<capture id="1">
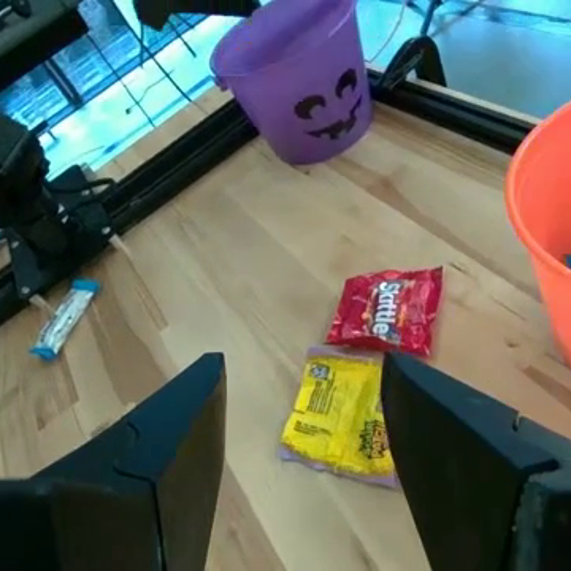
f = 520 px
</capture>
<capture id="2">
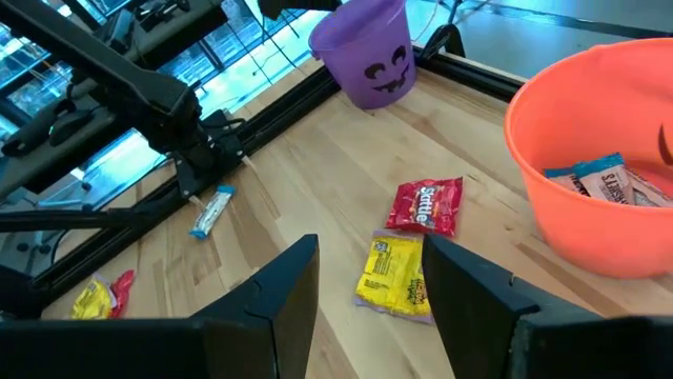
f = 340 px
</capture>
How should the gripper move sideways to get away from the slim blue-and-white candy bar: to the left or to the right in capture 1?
right

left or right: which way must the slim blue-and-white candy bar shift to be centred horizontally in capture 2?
right

